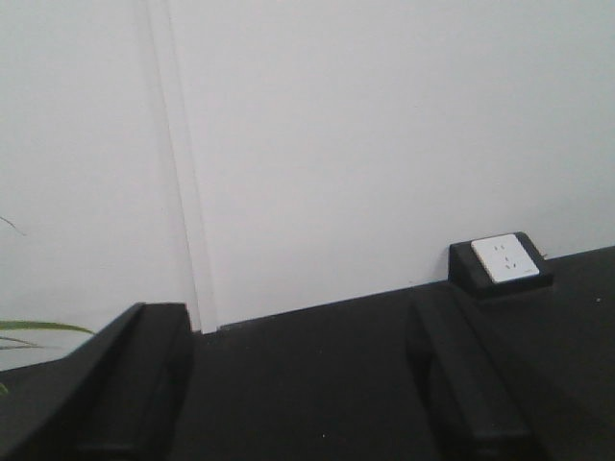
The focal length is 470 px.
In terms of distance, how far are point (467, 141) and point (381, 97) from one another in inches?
6.95

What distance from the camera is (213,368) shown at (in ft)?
2.224

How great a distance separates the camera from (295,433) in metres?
0.549

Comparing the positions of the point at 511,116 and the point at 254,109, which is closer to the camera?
the point at 254,109

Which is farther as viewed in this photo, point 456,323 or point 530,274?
point 530,274

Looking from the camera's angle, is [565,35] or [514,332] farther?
[565,35]

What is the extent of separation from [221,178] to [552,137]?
58.4 cm

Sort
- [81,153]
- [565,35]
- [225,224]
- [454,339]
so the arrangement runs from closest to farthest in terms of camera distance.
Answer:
[454,339]
[81,153]
[225,224]
[565,35]

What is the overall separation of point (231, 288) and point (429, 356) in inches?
27.32

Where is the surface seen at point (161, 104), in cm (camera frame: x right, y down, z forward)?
(-19.0, -14.9, 66.6)

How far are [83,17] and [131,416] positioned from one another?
0.655 metres

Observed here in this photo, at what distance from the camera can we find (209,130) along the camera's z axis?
694 millimetres

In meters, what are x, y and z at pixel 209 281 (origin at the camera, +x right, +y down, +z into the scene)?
(-0.140, 0.114, 0.756)

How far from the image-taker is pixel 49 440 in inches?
2.68

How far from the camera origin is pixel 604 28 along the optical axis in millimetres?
812

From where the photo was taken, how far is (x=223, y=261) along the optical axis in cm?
75.6

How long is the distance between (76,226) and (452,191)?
1.985ft

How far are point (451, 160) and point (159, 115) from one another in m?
0.478

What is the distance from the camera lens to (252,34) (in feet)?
2.211

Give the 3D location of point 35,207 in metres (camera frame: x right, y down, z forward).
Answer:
(-0.365, -0.004, 0.663)

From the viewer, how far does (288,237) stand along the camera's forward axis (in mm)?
773

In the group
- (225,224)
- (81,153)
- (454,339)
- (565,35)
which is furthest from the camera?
(565,35)

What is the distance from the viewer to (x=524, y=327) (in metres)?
0.710
